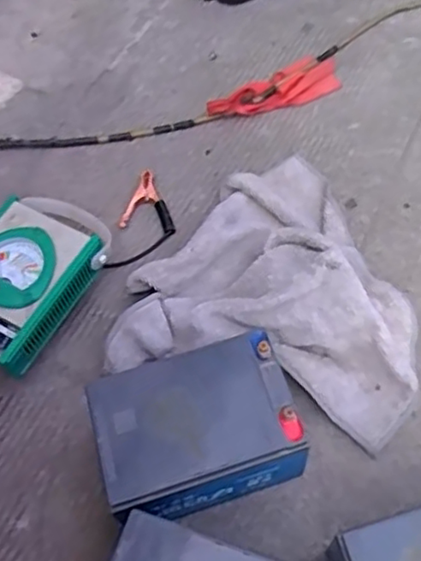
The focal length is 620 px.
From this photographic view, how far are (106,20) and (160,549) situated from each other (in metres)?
0.710

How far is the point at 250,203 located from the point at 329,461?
275mm

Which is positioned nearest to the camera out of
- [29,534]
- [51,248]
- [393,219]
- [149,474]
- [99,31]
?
[149,474]

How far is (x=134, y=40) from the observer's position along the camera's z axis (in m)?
0.835

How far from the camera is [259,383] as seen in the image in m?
0.474

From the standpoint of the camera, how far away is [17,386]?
1.933 feet

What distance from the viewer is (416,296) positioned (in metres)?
0.612

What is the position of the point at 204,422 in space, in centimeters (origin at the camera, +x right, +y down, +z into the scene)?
(-0.5, 10.5, 46.7)

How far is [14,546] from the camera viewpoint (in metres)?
0.522

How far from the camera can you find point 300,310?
53.1 centimetres

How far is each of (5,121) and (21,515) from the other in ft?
1.519

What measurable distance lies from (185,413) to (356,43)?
0.565 meters

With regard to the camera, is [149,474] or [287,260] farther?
[287,260]

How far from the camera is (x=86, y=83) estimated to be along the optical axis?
0.794 metres

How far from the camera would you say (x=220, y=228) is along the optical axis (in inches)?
23.70

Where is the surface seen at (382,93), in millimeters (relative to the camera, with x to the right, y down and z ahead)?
(214, -232, 753)

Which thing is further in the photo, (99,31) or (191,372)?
(99,31)

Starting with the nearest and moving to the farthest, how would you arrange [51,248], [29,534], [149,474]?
1. [149,474]
2. [29,534]
3. [51,248]

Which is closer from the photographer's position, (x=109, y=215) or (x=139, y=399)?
(x=139, y=399)

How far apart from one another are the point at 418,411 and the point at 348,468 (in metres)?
0.082

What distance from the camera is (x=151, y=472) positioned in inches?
17.79

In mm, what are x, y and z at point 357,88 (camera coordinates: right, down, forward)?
(184, -241, 761)

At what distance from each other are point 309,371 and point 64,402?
225 mm
